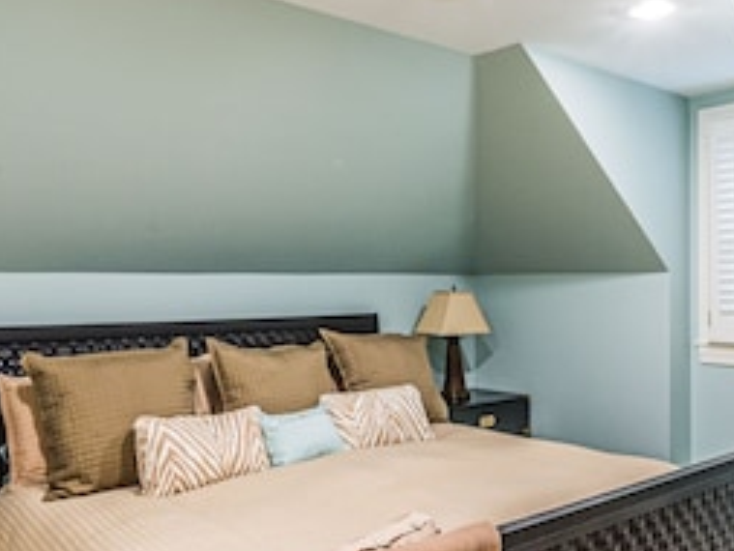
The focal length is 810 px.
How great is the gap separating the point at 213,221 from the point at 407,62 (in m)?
1.10

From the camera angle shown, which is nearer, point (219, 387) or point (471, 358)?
point (219, 387)

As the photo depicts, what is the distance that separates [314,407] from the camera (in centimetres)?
351

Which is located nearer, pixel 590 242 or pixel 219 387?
pixel 219 387

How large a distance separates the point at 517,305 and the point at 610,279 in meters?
0.65

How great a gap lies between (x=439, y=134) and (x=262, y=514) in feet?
6.89

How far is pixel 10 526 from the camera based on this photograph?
9.16 feet

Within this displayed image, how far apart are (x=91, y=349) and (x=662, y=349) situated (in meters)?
2.74

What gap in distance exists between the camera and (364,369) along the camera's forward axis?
12.4ft

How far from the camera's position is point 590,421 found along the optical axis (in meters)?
4.41

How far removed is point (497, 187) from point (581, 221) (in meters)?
0.47

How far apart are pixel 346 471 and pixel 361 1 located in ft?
5.64

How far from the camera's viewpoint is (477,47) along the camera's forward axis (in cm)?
352

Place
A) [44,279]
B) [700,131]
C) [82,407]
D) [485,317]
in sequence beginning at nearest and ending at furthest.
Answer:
[82,407], [44,279], [700,131], [485,317]

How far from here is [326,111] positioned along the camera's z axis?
3438 millimetres

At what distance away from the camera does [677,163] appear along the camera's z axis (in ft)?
13.6

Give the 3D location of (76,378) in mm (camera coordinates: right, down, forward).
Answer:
(-1026, 365, 2934)

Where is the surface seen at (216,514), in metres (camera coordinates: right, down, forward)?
(-0.45, 0.73, 2.50)

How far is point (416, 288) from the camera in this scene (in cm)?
470

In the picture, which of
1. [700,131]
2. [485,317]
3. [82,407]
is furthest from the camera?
[485,317]

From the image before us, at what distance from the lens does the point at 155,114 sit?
3056 millimetres

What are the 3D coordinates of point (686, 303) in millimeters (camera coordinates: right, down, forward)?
(1677, 143, 4168)

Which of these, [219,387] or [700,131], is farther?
[700,131]
